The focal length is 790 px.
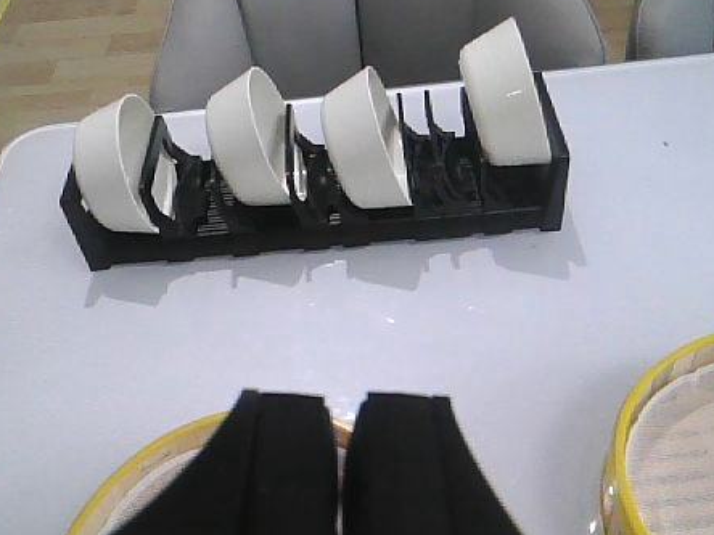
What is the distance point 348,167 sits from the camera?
0.609 metres

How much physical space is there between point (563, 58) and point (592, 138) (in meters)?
0.140

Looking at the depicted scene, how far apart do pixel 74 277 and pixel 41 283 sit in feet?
0.094

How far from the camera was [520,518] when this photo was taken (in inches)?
19.36

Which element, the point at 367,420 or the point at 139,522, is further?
the point at 367,420

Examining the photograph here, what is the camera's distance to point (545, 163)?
625mm

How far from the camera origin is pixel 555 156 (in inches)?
24.15

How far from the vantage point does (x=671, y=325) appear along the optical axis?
0.585 metres

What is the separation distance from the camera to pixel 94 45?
2654mm

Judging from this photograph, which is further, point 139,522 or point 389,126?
point 389,126

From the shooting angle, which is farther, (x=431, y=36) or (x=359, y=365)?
(x=431, y=36)

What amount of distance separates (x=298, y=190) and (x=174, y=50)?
0.278 metres

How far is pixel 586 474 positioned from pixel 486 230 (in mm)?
227

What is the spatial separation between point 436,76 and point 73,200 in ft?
1.530

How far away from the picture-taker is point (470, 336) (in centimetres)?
59.4

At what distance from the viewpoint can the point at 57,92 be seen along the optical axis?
2.474 metres

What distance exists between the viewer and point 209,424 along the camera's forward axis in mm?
486

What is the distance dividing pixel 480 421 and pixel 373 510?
0.469 m

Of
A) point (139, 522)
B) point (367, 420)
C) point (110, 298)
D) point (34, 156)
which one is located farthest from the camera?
point (34, 156)

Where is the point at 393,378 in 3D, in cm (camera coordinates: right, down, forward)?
(2.6, 8.1, 57.4)

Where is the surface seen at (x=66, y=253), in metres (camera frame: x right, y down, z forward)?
(-0.255, -0.013, 0.692)

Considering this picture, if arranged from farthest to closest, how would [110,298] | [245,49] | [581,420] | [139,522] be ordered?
[245,49], [110,298], [581,420], [139,522]

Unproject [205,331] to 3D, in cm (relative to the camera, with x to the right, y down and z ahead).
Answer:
(-12.0, 5.1, 61.8)
